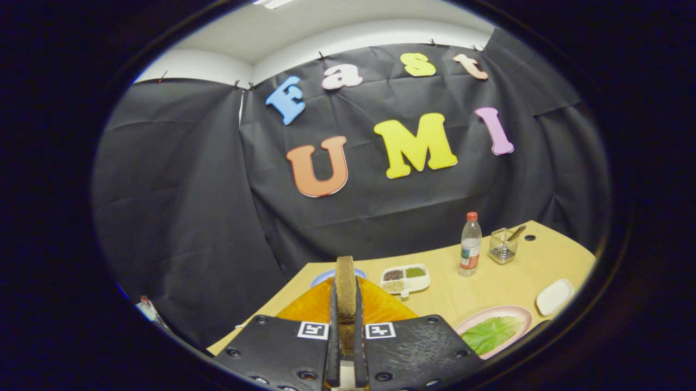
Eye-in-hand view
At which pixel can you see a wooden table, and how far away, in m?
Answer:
(451, 295), 0.36 metres
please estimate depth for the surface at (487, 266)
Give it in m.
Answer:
0.42
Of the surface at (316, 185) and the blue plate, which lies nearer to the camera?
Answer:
blue plate
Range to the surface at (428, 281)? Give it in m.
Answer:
0.46
